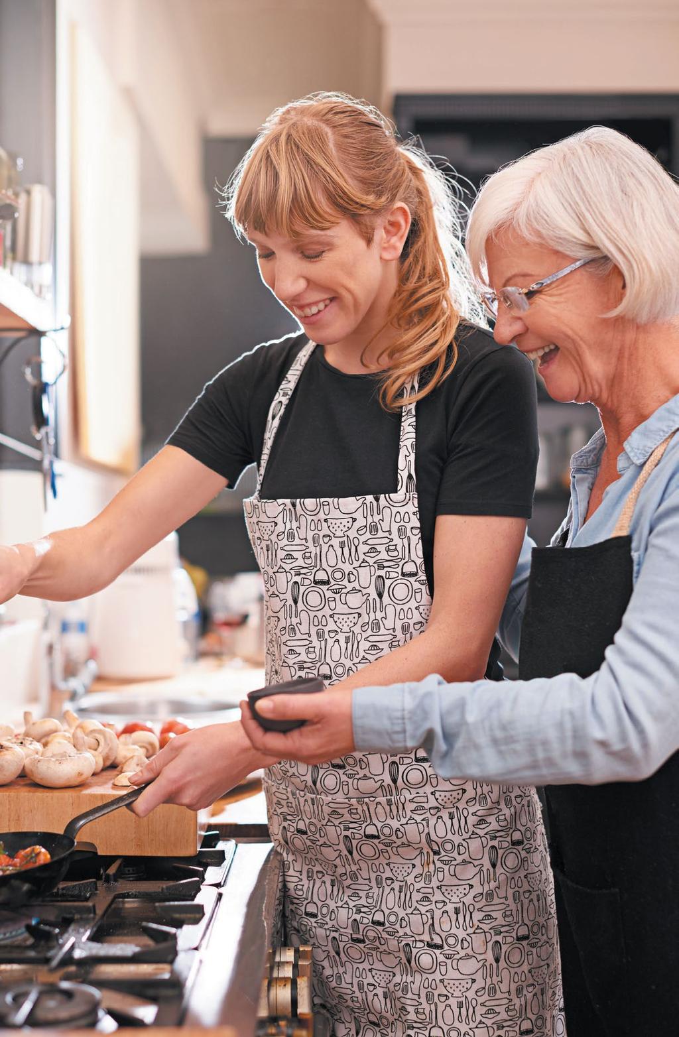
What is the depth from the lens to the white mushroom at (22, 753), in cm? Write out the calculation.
Edges: (16, 734), (16, 778)
Real size parallel to the image plane ≈ 5.0 cm
Size in the image = 778 - 734 = 44 px
Focal length ≈ 1050 px
Depth = focal length · real size / size in the image = 1050 · 5.0 / 44 = 119.3 cm
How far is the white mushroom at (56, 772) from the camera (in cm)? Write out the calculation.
Edges: (27, 775), (95, 765)
Real size parallel to the image plane ≈ 7.4 cm
Size in the image = √((95 - 27)² + (775 - 765)²) = 69 px
Depth = focal length · real size / size in the image = 1050 · 7.4 / 69 = 112.6 cm
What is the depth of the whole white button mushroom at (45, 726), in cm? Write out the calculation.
Edges: (24, 728), (62, 727)
Real size parallel to the image plane ≈ 4.7 cm
Size in the image = √((62 - 24)² + (728 - 727)²) = 38 px
Depth = focal length · real size / size in the image = 1050 · 4.7 / 38 = 129.9 cm
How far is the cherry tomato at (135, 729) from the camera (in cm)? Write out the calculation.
Edges: (118, 733), (154, 730)
Real size parallel to the image plane ≈ 4.9 cm
Size in the image = √((154 - 118)² + (733 - 730)²) = 36 px
Depth = focal length · real size / size in the image = 1050 · 4.9 / 36 = 142.9 cm
